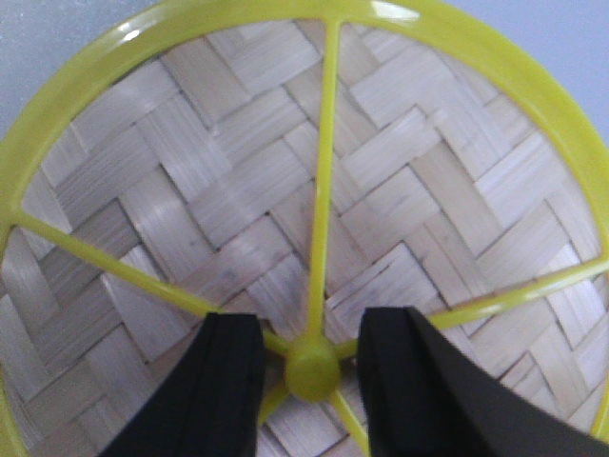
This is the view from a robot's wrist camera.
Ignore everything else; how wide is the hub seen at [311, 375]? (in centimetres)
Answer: Around 1.3 centimetres
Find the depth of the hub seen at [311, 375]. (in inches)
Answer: Around 4.6 inches
